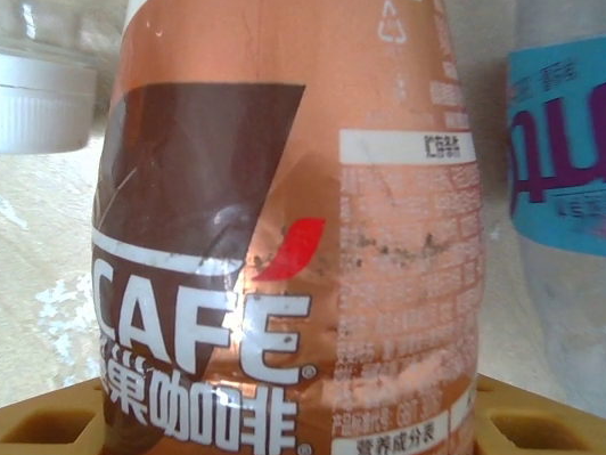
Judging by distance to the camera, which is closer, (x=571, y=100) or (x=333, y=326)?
(x=333, y=326)

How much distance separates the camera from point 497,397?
0.077 meters

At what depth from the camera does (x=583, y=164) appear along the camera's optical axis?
78 millimetres

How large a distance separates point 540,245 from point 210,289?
0.228 ft

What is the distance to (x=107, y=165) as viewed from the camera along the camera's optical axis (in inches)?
2.46

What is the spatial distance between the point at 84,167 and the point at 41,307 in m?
0.043

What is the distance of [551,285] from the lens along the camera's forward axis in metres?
0.091

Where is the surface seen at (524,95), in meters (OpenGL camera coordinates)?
(0.043, 0.026, -0.088)

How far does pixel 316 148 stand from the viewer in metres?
0.054

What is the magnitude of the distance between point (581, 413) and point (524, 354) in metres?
0.058

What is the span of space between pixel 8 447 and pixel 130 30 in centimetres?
6.0

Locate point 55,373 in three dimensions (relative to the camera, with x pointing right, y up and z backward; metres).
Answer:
(-0.072, -0.042, -0.128)

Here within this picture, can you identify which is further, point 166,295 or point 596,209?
point 596,209

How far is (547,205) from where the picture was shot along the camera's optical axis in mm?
86

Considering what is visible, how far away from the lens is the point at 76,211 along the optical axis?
11.6cm

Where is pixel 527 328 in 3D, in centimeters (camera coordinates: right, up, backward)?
(6.1, -2.8, -12.4)

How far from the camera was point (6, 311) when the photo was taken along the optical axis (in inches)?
4.85

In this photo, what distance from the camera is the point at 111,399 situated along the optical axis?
0.060m

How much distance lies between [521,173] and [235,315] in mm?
70

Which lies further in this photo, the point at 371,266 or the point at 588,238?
the point at 588,238
